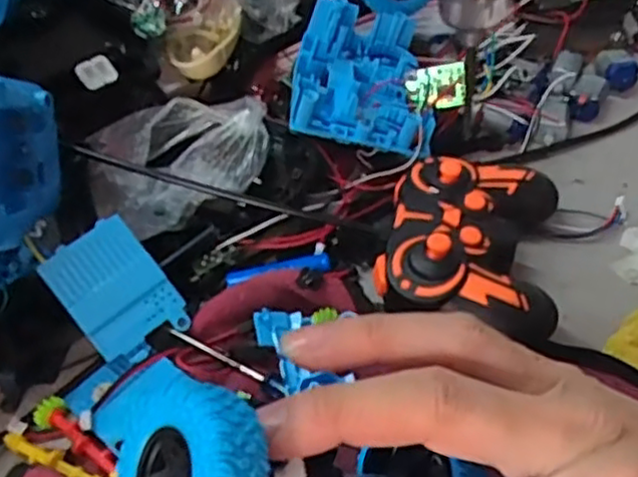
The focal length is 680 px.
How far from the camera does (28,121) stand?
0.970 feet

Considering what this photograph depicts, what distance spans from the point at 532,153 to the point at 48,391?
10.82 inches

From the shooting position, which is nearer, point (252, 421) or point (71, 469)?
point (252, 421)

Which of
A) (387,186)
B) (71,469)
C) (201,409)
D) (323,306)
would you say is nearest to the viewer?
(201,409)

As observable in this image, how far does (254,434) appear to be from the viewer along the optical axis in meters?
0.169

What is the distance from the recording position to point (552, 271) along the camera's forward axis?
1.072 feet

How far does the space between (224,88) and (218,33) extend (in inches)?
1.73

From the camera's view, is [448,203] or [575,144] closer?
[448,203]

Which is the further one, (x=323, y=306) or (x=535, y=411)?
(x=323, y=306)

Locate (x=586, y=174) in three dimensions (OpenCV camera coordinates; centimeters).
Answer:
(14.3, -3.4, 36.4)

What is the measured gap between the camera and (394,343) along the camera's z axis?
19.6cm

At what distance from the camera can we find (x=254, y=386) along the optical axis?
0.295 meters

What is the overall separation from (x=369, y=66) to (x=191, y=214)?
123mm

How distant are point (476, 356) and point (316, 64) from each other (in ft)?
0.731

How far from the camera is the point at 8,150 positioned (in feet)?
0.944

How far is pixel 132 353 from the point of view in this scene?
0.305 m

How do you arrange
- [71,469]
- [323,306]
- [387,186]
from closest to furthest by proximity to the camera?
[71,469]
[323,306]
[387,186]

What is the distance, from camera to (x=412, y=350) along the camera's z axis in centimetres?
19.6

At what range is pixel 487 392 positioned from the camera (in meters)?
0.189

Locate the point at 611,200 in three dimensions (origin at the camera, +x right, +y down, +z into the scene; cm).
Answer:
(15.2, -2.0, 35.4)

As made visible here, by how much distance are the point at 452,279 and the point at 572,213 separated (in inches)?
3.83

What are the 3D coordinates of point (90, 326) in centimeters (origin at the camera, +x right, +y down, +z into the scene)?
(-10.0, 3.9, 30.0)

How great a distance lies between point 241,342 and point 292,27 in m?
0.210
